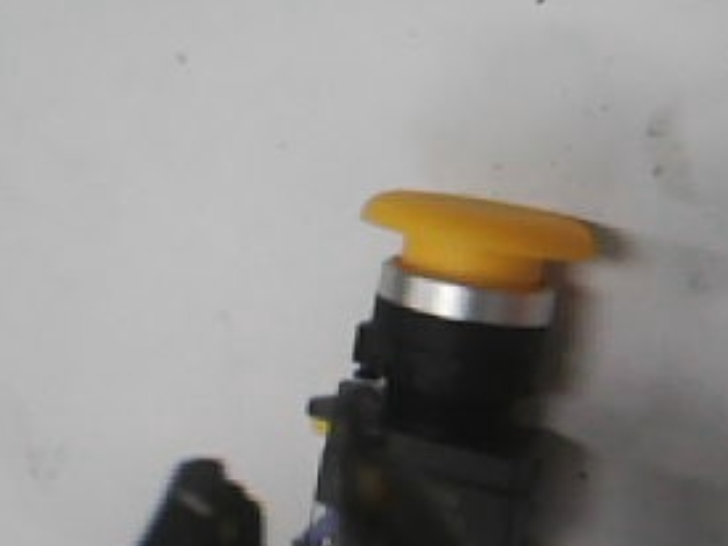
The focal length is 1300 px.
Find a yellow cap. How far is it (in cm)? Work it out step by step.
Position in the image: (461, 239)
Edges: (393, 230), (589, 258)
Apparent size = √((589 − 393)² + (258 − 230)²) = 198 px
True size ≈ 2.9 cm
Depth = focal length × true size ÷ apparent size = 1300 × 2.9 ÷ 198 = 19.0 cm
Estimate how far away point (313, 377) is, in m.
0.236
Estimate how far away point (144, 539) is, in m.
0.096
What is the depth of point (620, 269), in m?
0.220
